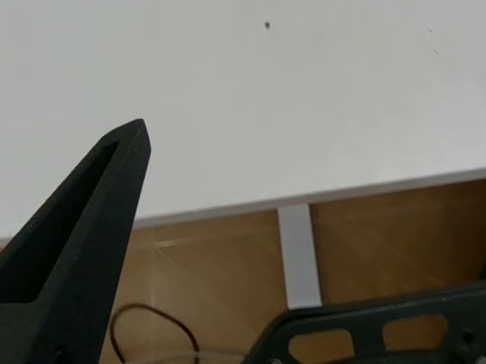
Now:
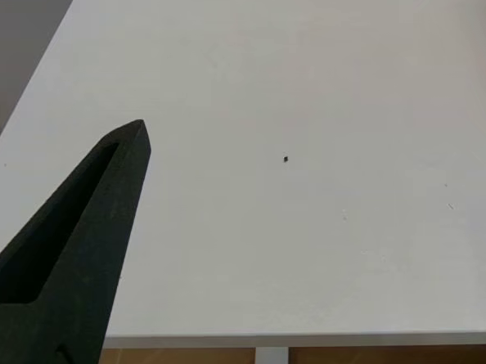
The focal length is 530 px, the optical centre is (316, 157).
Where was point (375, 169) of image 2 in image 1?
[358, 23]
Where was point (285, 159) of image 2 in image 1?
[266, 27]
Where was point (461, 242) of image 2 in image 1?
[448, 87]
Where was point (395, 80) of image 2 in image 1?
out of view
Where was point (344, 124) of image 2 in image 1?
out of view
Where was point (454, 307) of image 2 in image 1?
[444, 151]
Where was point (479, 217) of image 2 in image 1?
[465, 60]
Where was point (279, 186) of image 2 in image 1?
[264, 55]
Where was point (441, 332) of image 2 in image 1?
[433, 175]
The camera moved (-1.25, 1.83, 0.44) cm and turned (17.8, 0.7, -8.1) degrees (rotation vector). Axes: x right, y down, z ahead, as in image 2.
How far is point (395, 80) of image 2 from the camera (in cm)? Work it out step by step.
Match in image 1: out of view, so can't triangulate
Estimated depth ≈ 41.7 cm
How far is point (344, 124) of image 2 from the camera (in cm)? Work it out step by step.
Match in image 1: out of view, so can't triangulate
Estimated depth ≈ 38.9 cm
